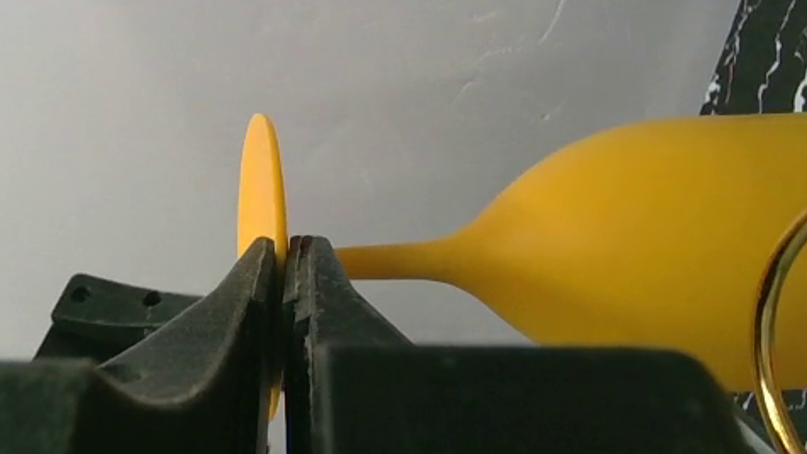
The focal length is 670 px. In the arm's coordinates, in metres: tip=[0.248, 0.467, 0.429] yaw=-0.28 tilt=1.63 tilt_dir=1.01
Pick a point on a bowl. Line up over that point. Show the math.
Bowl: at (677, 234)
Spot straight below the gripper: (593, 299)
Gap right in the image ~ 0.019 m
Gap up in the image ~ 0.006 m
Image right, in the arm's axes = (cos(yaw), sin(yaw)) = (cos(-0.28), sin(-0.28)) = (0.961, -0.276)
Image up, in the arm's axes = (-sin(yaw), cos(yaw)) = (0.276, 0.961)
Move = gap right * image right + gap up * image up = 0.019 * (0.961, -0.276) + 0.006 * (0.276, 0.961) = (0.020, 0.001) m
Target = tip + move = (0.248, 0.467) + (0.020, 0.001) = (0.268, 0.468) m
Length of the move = sqrt(0.020**2 + 0.001**2) = 0.02002 m
Lined up to begin with (within 0.02 m)? 0.02002 >= 0.02, so no
